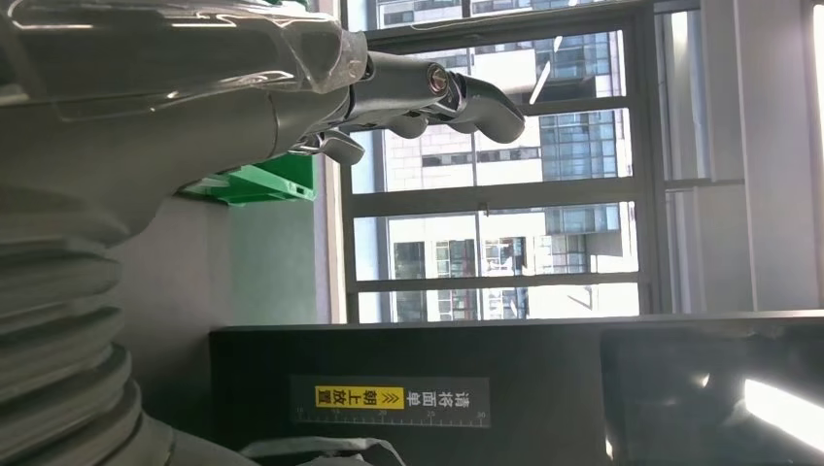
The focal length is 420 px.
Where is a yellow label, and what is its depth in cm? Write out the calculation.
Location: (398, 399)
Opposite edges: (316, 396), (405, 398)
Apparent span = sqrt((405 - 316)**2 + (398 - 396)**2) = 89 px
Actual span ~ 8.5 cm
Distance from the camera = focal length * actual span / apparent span = 420 * 8.5 / 89 = 40.1 cm
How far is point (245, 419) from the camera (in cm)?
40.5
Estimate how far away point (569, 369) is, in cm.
34.6
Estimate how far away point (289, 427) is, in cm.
39.7
